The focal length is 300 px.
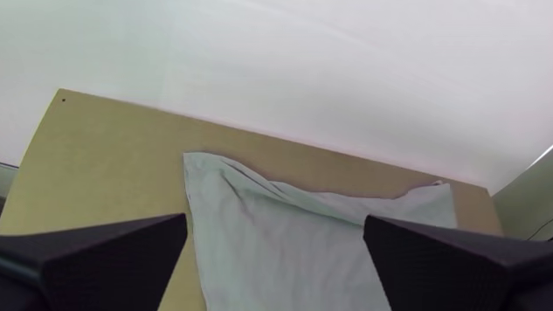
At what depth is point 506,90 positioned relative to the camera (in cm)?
55.5

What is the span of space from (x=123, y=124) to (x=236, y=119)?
212 mm

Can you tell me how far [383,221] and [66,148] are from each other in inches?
19.14

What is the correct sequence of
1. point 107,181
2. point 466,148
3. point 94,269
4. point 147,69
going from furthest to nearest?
point 466,148
point 147,69
point 107,181
point 94,269

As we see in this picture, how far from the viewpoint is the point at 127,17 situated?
385mm

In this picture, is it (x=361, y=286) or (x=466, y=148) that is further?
(x=466, y=148)

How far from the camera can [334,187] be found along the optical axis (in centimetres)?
58.1

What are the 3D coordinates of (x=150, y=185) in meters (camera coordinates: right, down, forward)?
(-0.193, 0.047, 0.435)

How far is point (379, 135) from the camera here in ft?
2.125

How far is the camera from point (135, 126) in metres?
0.483

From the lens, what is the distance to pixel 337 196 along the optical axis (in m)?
0.569

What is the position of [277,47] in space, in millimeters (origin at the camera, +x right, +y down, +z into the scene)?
(1, -172, 461)

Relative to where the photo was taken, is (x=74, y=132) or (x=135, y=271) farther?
(x=74, y=132)

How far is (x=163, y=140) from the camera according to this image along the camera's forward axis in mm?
490

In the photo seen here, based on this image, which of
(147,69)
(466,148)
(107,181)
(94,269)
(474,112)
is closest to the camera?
(94,269)

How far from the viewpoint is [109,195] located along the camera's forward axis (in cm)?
39.7

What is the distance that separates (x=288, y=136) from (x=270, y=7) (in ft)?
0.934

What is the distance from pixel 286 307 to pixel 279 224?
0.454 ft

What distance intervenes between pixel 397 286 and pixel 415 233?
0.021m

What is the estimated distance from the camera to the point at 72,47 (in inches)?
15.96

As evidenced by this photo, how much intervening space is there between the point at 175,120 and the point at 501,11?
64.4cm

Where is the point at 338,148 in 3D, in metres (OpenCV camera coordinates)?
(0.138, -0.014, 0.666)

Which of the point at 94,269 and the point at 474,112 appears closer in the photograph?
the point at 94,269
